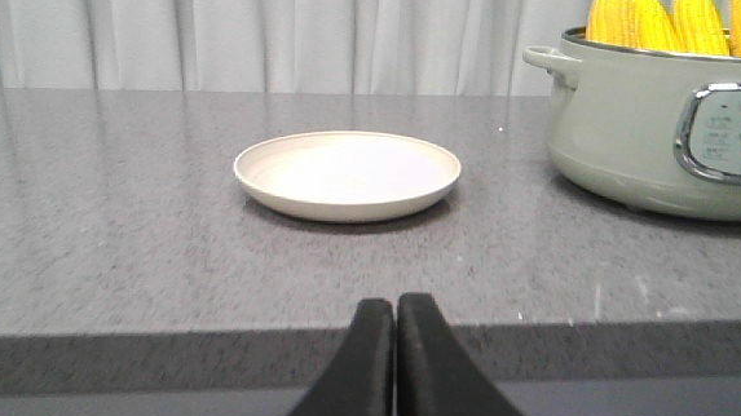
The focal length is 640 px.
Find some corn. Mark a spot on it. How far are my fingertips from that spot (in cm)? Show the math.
Where the fingertips would meet: at (389, 339), depth: about 12.0 cm
Corn: at (679, 14), depth: about 62.9 cm
Forward = object depth - fingertip depth = 62.9 - 12.0 = 50.9 cm
Right of the fingertips: about 28.3 cm
Down from the fingertips: about -19.0 cm
Total distance = sqrt(forward^2 + right^2 + down^2) = sqrt(50.9^2 + 28.3^2 + (-19.0)^2) = 61.3 cm
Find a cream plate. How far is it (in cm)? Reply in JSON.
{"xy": [347, 172], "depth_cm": 59.6}
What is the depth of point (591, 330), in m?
0.381
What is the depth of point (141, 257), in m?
0.447
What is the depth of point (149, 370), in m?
0.372
